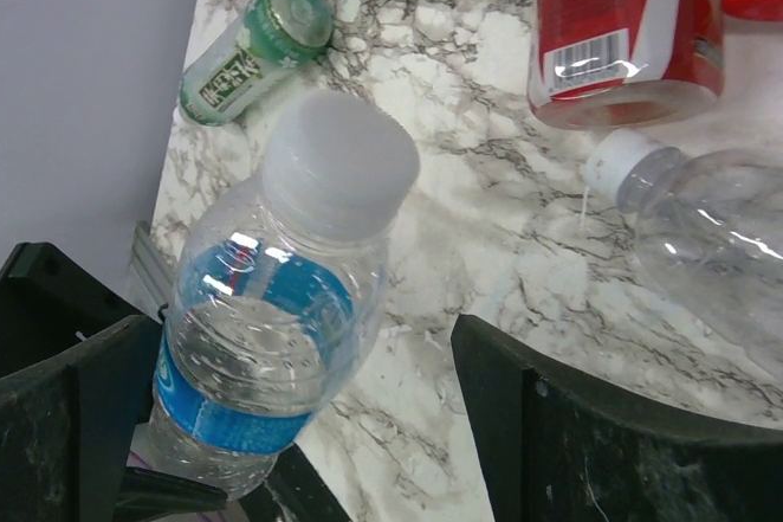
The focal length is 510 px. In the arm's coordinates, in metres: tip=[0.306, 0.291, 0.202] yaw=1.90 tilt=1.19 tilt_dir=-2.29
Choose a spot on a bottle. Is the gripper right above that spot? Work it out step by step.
Bottle: pixel (276, 310)
Where the gripper would land: (299, 323)
Offset right in the image ≈ 0.010 m, ignoring height (the point only appears left of the landing spot because of the viewpoint)
Offset up in the image ≈ 0.004 m
Image right, in the arm's axes = (cos(yaw), sin(yaw)) = (cos(1.90), sin(1.90)) = (-0.323, 0.946)
Image up, in the arm's axes = (-sin(yaw), cos(yaw)) = (-0.946, -0.323)
Move = offset right × image right + offset up × image up = 0.010 × (-0.323, 0.946) + 0.004 × (-0.946, -0.323) = (-0.007, 0.008) m
Target = tip + move = (0.306, 0.291) + (-0.007, 0.008) = (0.299, 0.299) m
Length of the move = √((-0.007)² + 0.008²) = 0.011 m
Lined up (within 0.02 m)? 0.011 < 0.02, so yes
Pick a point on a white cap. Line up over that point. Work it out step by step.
White cap: pixel (627, 145)
Where the gripper would land: (299, 323)
Offset right in the image ≈ 0.038 m
Offset up in the image ≈ 0.068 m
Image right, in the arm's axes = (cos(yaw), sin(yaw)) = (cos(1.90), sin(1.90)) = (-0.323, 0.946)
Image up, in the arm's axes = (-sin(yaw), cos(yaw)) = (-0.946, -0.323)
Move = offset right × image right + offset up × image up = 0.038 × (-0.323, 0.946) + 0.068 × (-0.946, -0.323) = (-0.077, 0.014) m
Target = tip + move = (0.306, 0.291) + (-0.077, 0.014) = (0.229, 0.305) m
Length of the move = √((-0.077)² + 0.014²) = 0.078 m
Lined up to begin with (within 0.02 m)? 0.078 ≥ 0.02, so no
